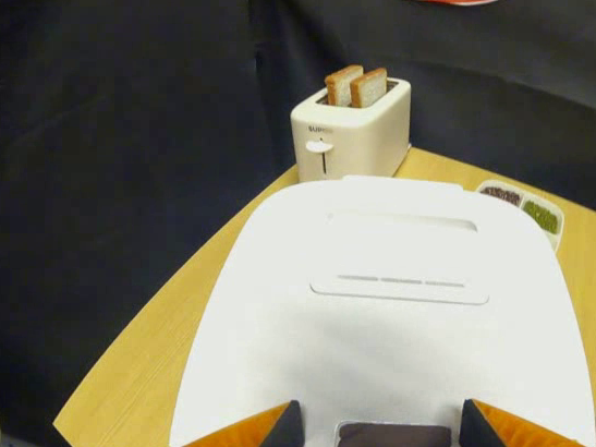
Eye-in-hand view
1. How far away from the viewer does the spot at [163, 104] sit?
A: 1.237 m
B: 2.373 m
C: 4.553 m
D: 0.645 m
D
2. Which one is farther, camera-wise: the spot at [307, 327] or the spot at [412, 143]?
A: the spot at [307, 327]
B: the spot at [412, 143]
B
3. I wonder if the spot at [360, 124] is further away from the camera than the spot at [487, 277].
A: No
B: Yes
B
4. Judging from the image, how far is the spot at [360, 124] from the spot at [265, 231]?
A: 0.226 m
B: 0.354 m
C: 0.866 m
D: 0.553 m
A
